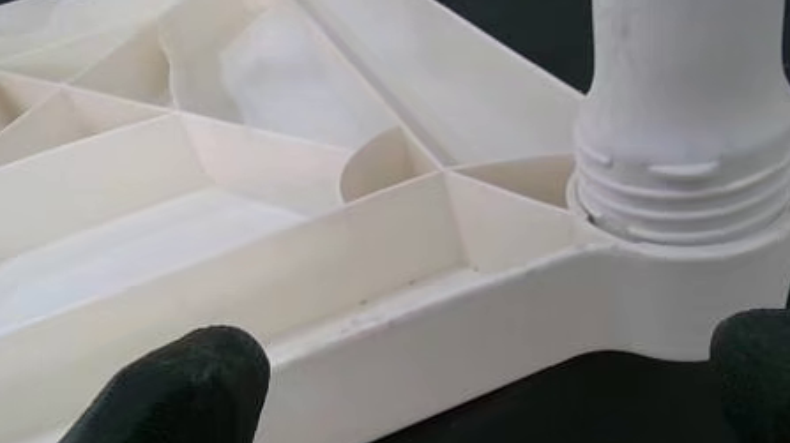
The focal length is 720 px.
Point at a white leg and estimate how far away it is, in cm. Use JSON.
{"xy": [688, 133], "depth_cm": 16.2}
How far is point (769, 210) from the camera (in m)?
0.17
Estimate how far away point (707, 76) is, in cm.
15.5
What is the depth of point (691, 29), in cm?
14.8
